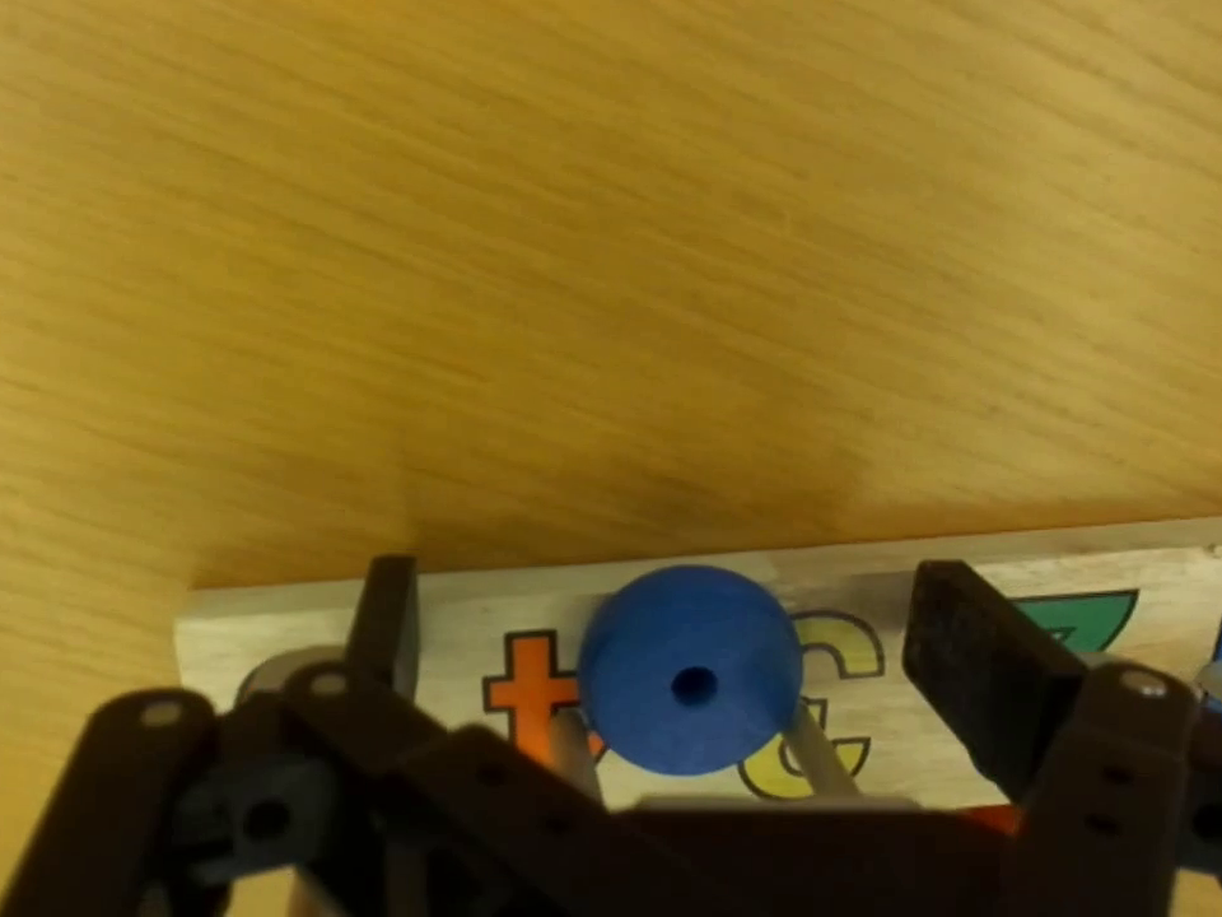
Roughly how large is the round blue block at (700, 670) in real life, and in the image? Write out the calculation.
Actual size ~ 3.8 cm
Opposite edges: (578, 670), (801, 670)
Apparent size = 801 - 578 = 223 px
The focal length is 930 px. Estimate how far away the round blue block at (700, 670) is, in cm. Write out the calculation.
Depth = focal length * actual size / apparent size = 930 * 3.8 / 223 = 15.8 cm
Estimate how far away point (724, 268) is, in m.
0.15
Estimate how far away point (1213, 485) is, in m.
0.17
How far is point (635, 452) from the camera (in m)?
0.16
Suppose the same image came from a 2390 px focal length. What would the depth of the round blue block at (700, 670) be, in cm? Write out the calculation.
Depth = focal length * actual size / apparent size = 2390 * 3.8 / 223 = 40.7 cm
